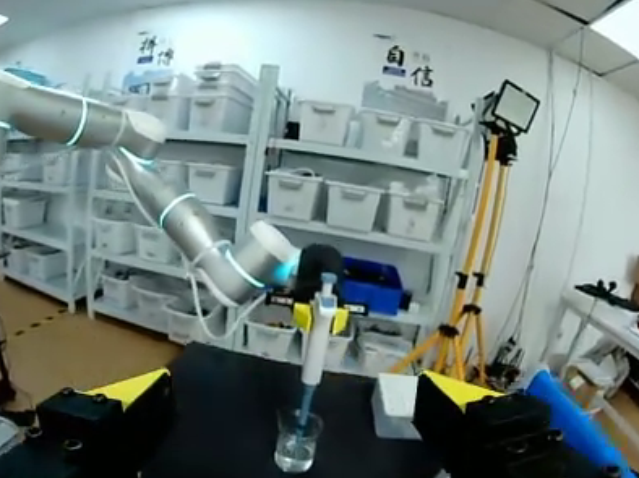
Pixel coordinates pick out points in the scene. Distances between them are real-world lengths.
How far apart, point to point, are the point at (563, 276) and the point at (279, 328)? roughly 2.25 m
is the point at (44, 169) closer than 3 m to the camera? yes
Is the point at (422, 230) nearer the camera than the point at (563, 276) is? yes
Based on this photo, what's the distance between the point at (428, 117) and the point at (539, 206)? roughly 1.06 m
